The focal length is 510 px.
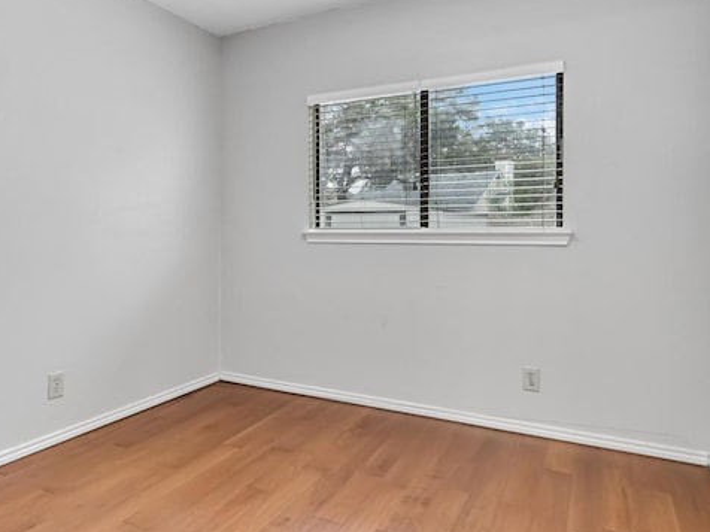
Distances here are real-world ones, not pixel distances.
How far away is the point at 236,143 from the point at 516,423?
100 inches

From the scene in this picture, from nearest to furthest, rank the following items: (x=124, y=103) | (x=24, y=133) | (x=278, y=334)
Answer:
(x=24, y=133)
(x=124, y=103)
(x=278, y=334)

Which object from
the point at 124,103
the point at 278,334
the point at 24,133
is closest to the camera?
the point at 24,133

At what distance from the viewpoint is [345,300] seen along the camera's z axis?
3.31 meters

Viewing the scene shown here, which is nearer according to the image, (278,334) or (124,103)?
(124,103)

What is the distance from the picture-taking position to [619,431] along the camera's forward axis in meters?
2.68

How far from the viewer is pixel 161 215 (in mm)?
3188

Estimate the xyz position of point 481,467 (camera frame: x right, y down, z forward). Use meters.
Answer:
(0.57, 0.92, 2.45)

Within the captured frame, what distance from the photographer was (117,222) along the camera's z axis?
113 inches

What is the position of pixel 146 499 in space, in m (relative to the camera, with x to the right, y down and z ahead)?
(-0.84, 0.94, 2.05)

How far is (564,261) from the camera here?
2.75 m

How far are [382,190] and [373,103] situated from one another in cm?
55

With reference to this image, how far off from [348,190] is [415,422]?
1.48 meters

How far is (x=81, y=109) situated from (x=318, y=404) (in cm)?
221

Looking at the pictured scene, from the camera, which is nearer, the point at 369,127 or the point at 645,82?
the point at 645,82

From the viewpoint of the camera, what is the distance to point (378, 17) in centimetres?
312

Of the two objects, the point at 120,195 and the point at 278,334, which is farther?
the point at 278,334

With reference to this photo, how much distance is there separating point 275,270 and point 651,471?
2334 mm

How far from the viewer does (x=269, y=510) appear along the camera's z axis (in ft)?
6.60

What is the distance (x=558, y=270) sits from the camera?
2.77 meters

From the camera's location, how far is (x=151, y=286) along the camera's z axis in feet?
10.3

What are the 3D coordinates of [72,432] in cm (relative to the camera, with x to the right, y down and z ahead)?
(-150, 88, 264)

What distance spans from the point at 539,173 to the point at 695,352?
111 centimetres
